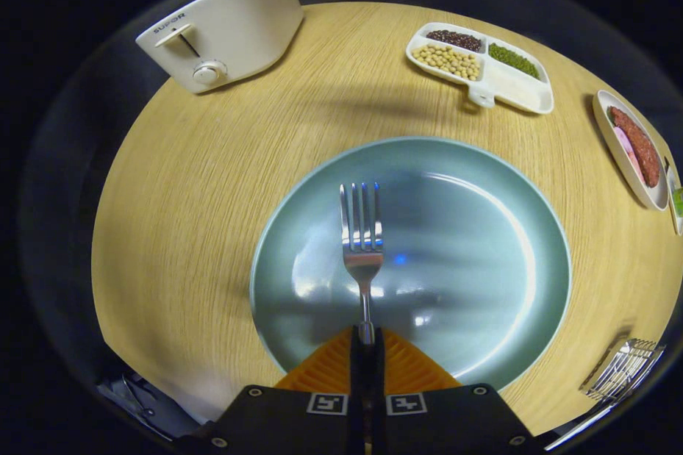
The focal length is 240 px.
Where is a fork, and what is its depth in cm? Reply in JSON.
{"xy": [360, 234], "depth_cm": 14.1}
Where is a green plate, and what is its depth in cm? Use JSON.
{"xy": [471, 284], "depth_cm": 15.9}
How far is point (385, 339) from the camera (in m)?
0.13
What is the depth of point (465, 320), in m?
0.16
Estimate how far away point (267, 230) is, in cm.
13.8
